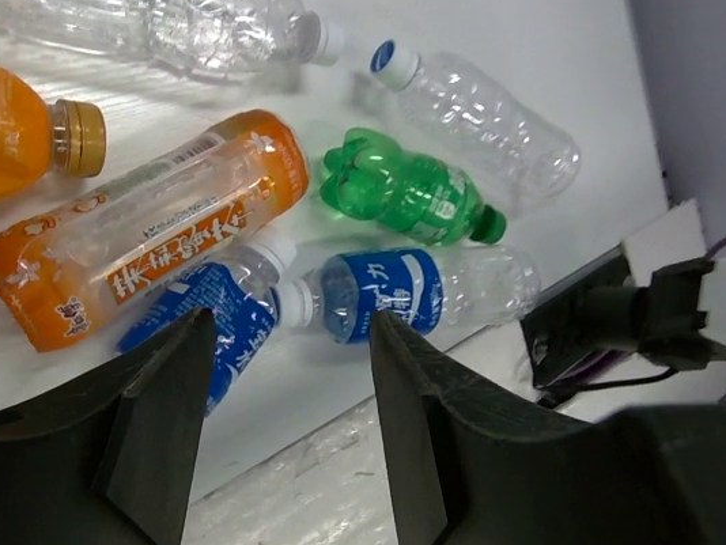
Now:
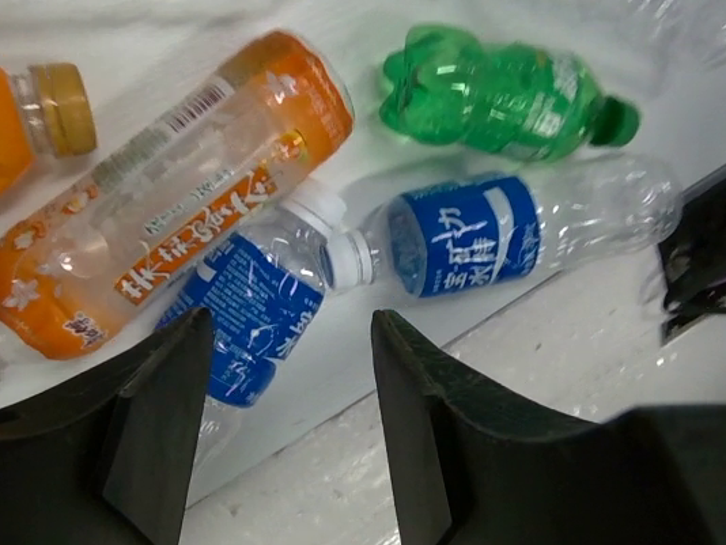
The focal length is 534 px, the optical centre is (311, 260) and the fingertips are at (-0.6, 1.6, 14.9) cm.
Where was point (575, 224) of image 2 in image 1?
[468, 292]
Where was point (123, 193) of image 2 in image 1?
[128, 202]
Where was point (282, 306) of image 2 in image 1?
[243, 321]
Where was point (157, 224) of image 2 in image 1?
[153, 231]
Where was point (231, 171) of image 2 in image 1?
[218, 200]
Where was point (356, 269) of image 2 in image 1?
[300, 309]
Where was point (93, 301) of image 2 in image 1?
[87, 288]
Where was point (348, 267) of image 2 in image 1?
[293, 306]
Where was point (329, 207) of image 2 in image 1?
[284, 249]
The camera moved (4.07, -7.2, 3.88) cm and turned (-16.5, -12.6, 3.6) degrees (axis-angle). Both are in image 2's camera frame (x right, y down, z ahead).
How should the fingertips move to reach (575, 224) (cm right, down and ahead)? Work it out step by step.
Match in image 1: (468, 292)
Lens distortion: small
Corrected for the turn = (468, 292) rotated by (16.5, 12.6, -3.6) degrees = (611, 115)
Disparity in y = 115 - 224 = -109 px
Pixels from centre = 115 - 260 = -145 px
Depth = (focal length · move down - pixels from centre · move ahead) / disparity = (534 · (-7.2) - (-145) · 3.88) / (-109) = (-3844.8 - (-562.6)) / (-109) = -3282.2 / (-109) = 30.1 cm
Right of the camera ≈ 15.1 cm
Down from the camera ≈ -2.0 cm
Offset = (right, down, depth) - fingertips = (15.1, -2.0, 30.1) - (-0.6, 1.6, 14.9) = (15.7, -3.6, 15.2) cm
Would the fingertips close on that exact spot? no
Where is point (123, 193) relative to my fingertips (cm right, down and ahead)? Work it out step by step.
Match in image 1: (128, 202)
Lens distortion: small
Corrected for the turn = (128, 202) rotated by (16.5, 12.6, -3.6) degrees = (236, 52)
Disparity in y = 52 - 193 = -141 px
Pixels from centre = 52 - 260 = -208 px
Depth = (focal length · move down - pixels from centre · move ahead) / disparity = (534 · (-7.2) - (-208) · 3.88) / (-141) = (-3844.8 - (-807.04)) / (-141) = -3037.76 / (-141) = 21.5 cm
Right of the camera = (x - centre x) · depth / focal length = (123 - 311) · 21.5 / 534 = -7.6 cm
Down from the camera = (y - centre y) · depth / focal length = (193 - 260) · 21.5 / 534 = -2.7 cm
Offset = (right, down, depth) - fingertips = (-7.6, -2.7, 21.5) - (-0.6, 1.6, 14.9) = (-7.0, -4.3, 6.6) cm
Would the fingertips close on that exact spot? no
